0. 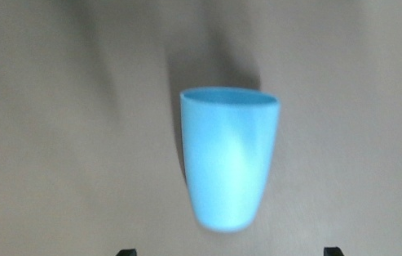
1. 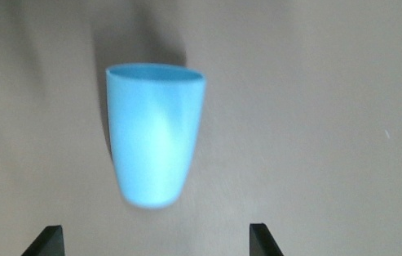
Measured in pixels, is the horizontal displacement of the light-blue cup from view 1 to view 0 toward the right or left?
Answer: Right
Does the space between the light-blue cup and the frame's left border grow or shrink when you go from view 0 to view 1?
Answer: Shrink
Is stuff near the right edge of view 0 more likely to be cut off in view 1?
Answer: No
